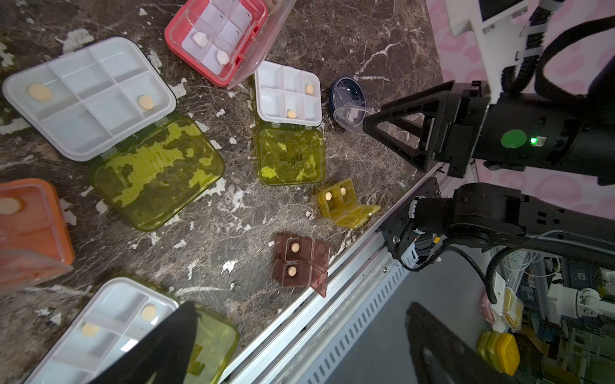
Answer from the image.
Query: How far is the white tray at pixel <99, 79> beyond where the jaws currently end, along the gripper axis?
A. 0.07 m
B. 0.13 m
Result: B
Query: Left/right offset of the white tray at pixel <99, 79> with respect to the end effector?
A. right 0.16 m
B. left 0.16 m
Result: B
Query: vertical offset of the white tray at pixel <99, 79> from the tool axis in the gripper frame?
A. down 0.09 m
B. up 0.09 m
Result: B
